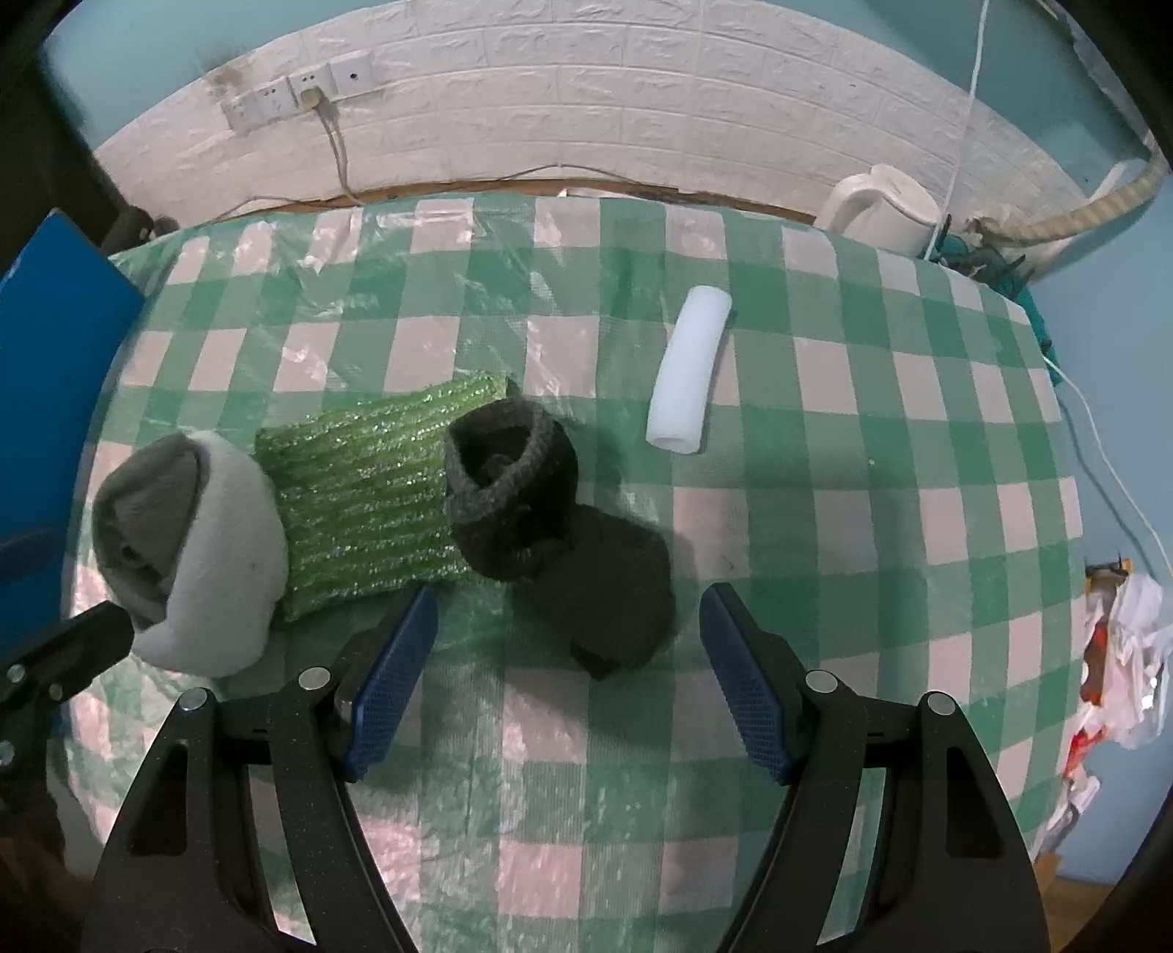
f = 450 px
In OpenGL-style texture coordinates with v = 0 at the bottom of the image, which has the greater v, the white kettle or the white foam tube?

the white kettle

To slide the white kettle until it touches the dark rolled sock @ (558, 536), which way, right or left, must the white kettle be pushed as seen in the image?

left

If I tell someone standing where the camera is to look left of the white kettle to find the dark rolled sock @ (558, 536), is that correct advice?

yes

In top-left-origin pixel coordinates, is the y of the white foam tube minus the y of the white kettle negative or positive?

positive

